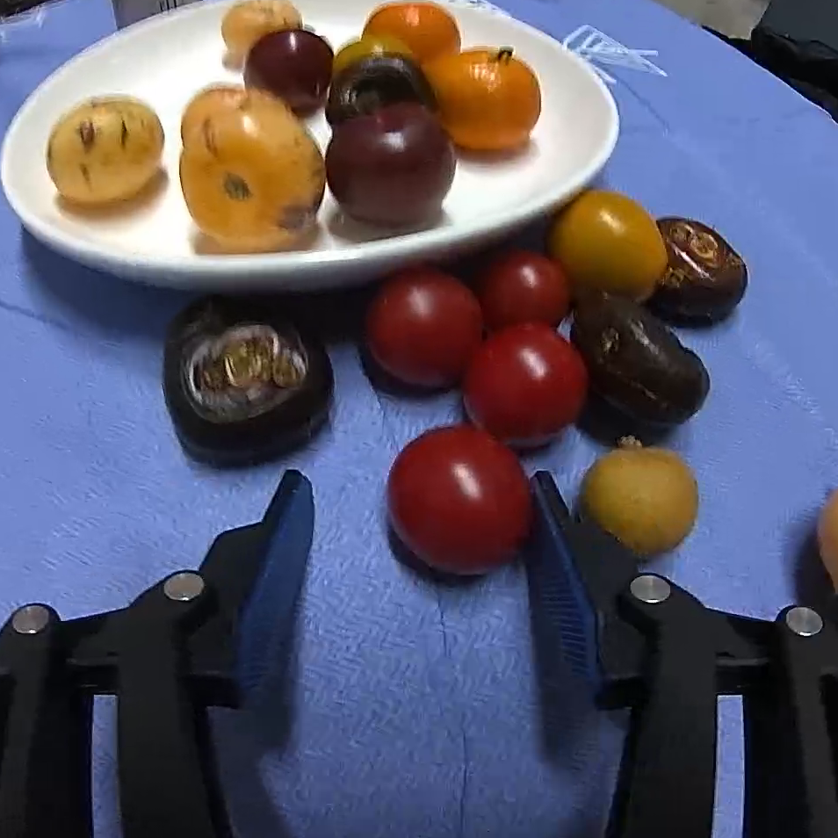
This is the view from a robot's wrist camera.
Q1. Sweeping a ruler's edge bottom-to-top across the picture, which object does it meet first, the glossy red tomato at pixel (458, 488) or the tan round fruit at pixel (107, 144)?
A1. The glossy red tomato

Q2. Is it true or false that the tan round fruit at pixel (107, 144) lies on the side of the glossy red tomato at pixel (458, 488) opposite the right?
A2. True

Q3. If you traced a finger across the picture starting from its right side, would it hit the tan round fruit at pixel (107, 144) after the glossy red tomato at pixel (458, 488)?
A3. Yes

